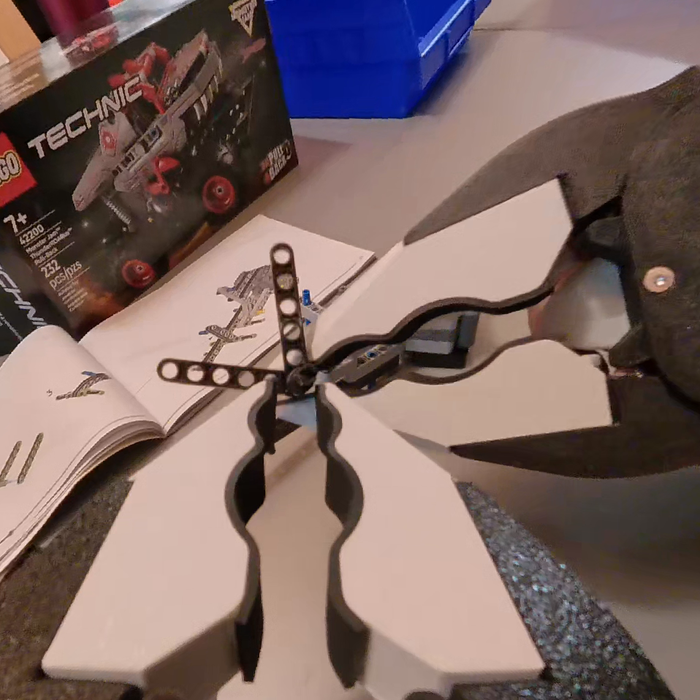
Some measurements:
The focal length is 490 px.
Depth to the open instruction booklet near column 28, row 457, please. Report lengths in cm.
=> Approx. 26.3 cm.
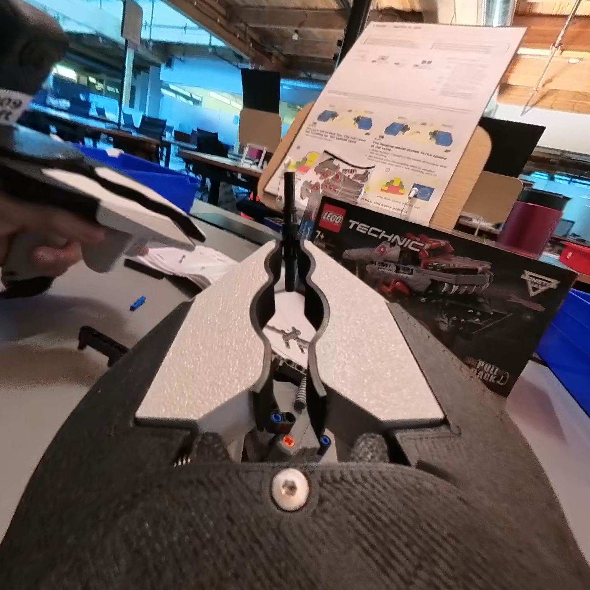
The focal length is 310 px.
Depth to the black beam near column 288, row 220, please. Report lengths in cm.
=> Approx. 13.9 cm.
